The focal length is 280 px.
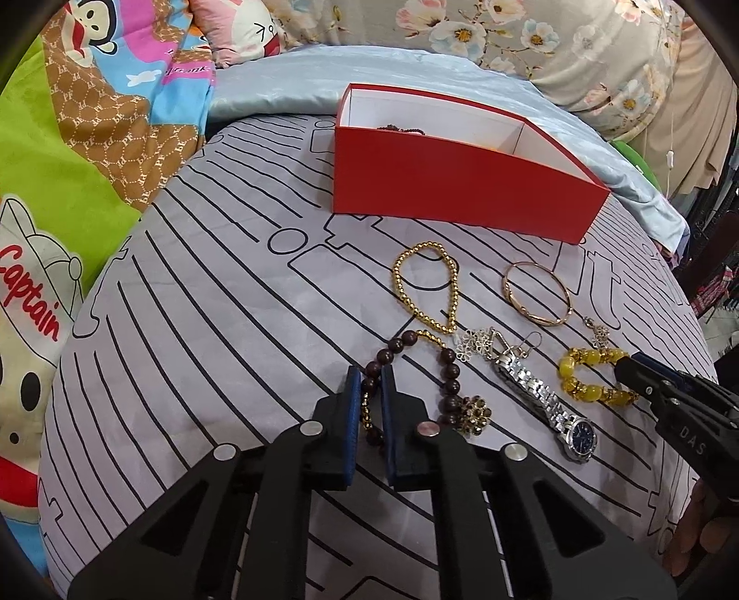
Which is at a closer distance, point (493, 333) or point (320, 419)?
point (320, 419)

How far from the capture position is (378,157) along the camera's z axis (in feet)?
0.528

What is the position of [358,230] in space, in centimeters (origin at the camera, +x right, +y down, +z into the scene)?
(-0.8, -4.7, 18.8)

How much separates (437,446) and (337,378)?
0.067 m

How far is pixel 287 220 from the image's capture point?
187mm

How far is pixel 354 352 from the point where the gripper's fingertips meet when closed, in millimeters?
13

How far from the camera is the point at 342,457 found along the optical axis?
7.0 centimetres

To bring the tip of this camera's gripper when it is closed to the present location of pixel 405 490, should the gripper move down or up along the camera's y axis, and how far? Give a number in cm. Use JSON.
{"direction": "down", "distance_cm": 1.8}

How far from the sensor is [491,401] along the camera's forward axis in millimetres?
127

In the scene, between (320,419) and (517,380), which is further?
(517,380)

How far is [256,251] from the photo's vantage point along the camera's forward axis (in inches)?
6.58

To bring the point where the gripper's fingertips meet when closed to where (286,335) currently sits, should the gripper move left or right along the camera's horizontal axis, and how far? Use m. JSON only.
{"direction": "left", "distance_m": 0.041}

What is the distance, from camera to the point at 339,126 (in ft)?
0.476

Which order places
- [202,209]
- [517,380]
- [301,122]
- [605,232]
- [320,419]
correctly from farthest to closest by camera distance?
[301,122]
[605,232]
[202,209]
[517,380]
[320,419]

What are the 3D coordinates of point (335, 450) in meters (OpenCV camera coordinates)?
(-0.010, 0.043, 0.073)

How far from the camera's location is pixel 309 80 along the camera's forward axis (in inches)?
13.89

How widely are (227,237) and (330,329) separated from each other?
99 mm

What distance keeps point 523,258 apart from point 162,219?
0.934ft

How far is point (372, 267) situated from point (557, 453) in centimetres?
15.2

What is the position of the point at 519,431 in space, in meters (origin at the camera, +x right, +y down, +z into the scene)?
(0.076, 0.067, 0.118)

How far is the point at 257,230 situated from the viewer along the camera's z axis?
179 millimetres

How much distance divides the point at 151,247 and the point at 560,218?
0.320 m

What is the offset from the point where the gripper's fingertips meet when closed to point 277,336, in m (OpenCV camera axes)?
(-0.046, -0.017, 0.005)

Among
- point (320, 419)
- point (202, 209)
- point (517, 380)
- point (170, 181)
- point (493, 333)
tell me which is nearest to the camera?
point (320, 419)

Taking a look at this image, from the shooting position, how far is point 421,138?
149 mm

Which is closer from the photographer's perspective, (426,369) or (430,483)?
(430,483)

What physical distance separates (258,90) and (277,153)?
0.184 m
